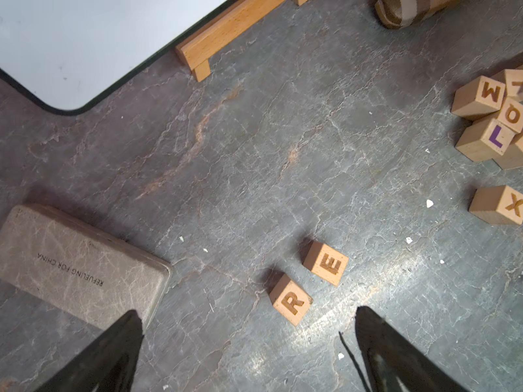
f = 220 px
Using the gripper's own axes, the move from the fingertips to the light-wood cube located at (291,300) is 0.042 metres right, 0.097 metres down and 0.088 metres forward.
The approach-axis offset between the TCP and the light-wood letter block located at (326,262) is 0.107 metres.
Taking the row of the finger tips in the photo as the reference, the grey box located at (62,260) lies above it.
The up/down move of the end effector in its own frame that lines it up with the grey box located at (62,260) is 0.059 metres down.
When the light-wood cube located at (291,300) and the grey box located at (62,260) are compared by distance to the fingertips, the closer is the light-wood cube.
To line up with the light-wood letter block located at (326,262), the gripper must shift right.
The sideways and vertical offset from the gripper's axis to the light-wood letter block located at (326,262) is 0.079 metres right and 0.070 metres down.
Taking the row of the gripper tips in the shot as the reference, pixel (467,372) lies below it.
